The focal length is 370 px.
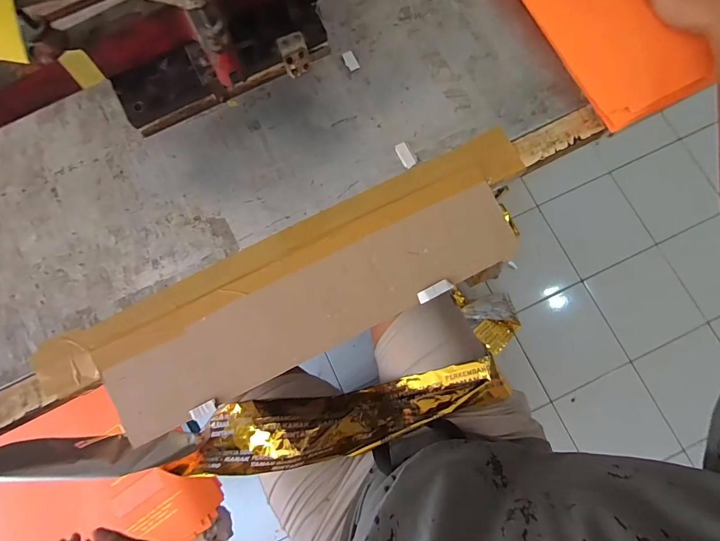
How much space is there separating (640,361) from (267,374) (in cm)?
136.3

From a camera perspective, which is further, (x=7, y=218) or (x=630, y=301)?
(x=630, y=301)

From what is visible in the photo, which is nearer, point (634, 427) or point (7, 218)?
point (7, 218)

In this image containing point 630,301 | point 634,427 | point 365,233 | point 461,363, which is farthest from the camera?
point 630,301

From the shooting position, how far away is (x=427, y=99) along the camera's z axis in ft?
1.439

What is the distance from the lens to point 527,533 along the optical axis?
27.6cm

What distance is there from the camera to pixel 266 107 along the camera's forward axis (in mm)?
438

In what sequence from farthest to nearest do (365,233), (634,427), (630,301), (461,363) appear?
1. (630,301)
2. (634,427)
3. (461,363)
4. (365,233)

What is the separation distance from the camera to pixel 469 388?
1.708 feet

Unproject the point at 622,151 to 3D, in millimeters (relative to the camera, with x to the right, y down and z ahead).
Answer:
(931, -420, 1346)

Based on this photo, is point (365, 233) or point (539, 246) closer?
point (365, 233)

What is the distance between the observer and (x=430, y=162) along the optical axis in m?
0.418

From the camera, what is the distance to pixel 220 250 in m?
0.404

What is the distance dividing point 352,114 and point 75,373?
405 millimetres

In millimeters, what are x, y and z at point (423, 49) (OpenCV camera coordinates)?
(76, -265, 455)

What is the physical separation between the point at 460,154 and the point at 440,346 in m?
0.284

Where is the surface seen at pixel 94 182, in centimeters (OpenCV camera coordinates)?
(-29.9, -9.8, 41.8)

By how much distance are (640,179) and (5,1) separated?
64.15 inches

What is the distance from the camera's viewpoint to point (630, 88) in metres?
0.415

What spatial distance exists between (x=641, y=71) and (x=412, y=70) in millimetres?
246

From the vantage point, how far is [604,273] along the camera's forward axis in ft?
5.038

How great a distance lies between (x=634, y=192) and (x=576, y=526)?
1.455 metres

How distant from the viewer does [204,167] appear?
16.68 inches
